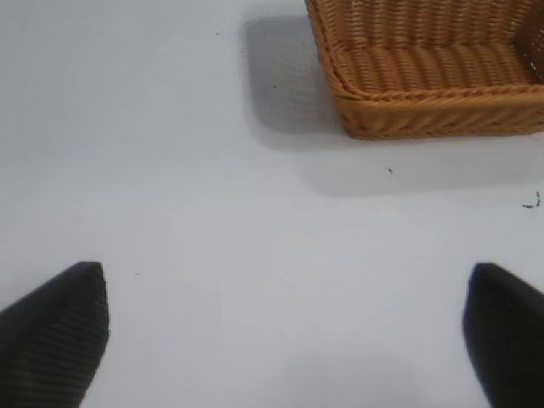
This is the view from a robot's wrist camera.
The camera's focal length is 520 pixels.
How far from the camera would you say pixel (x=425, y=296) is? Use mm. 356 mm
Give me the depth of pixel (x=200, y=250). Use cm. 36.9 cm
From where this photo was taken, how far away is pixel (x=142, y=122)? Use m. 0.434 m
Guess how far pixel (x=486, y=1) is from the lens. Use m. 0.471 m
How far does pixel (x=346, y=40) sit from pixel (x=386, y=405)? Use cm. 32.3 cm
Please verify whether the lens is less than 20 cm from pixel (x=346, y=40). no
